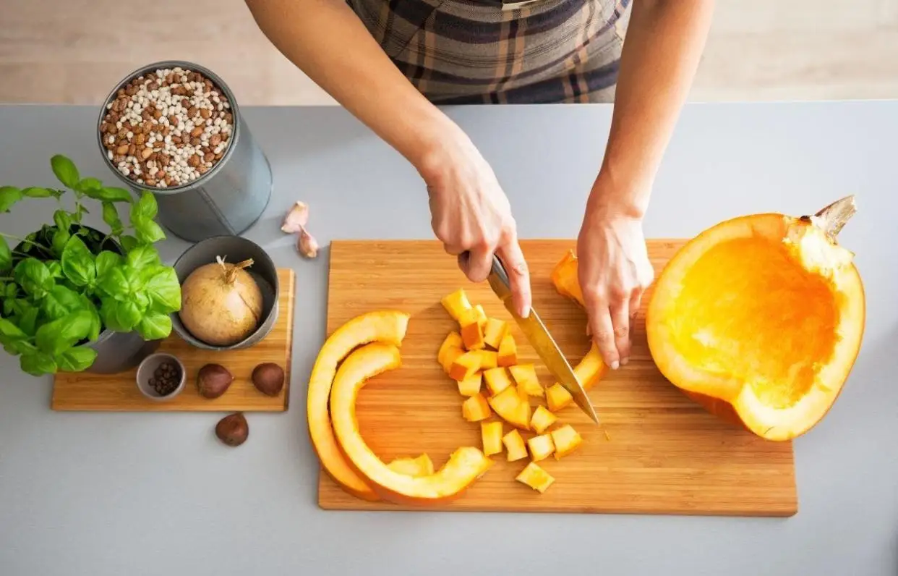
**Question:** From this vantage point, how far off is the knife seen at [541, 341]? Reply in plain English.
**Answer:** Close to 119cm.

**Question:** what's the real distance the pumpkin half seen at [761, 318] to the metal canister seen at [214, 187]
Reply in plain English.
**Answer:** Straight line: 56cm.

**Question:** how far away is the gray plant pot seen at [119, 352] from the camera in this shot
Reply in plain English.
**Answer:** That's 117cm.

